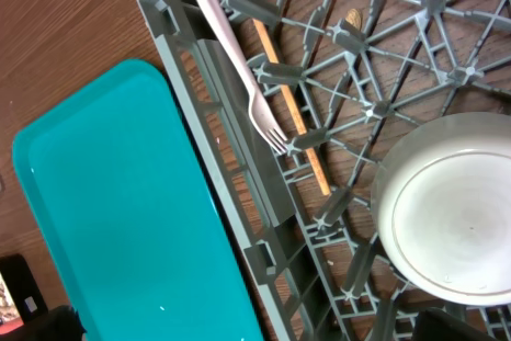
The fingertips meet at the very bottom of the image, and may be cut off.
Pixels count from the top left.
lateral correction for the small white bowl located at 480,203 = right
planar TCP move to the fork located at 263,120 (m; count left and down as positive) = (-0.012, -0.004)
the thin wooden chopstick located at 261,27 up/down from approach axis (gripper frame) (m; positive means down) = -0.076
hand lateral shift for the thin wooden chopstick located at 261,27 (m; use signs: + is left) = -0.010
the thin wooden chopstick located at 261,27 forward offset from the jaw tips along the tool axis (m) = 0.236
